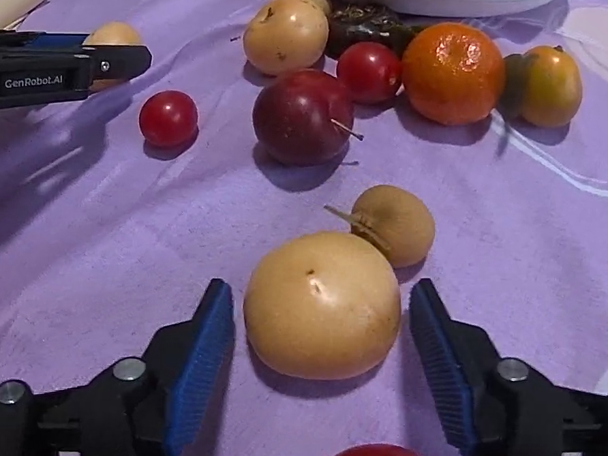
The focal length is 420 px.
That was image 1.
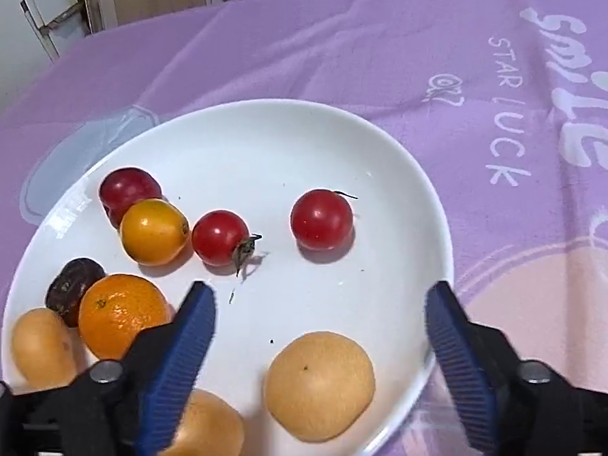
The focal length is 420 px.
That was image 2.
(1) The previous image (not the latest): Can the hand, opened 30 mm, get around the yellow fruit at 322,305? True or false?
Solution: false
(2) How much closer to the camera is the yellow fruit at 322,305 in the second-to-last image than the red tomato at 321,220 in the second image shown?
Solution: 97 mm
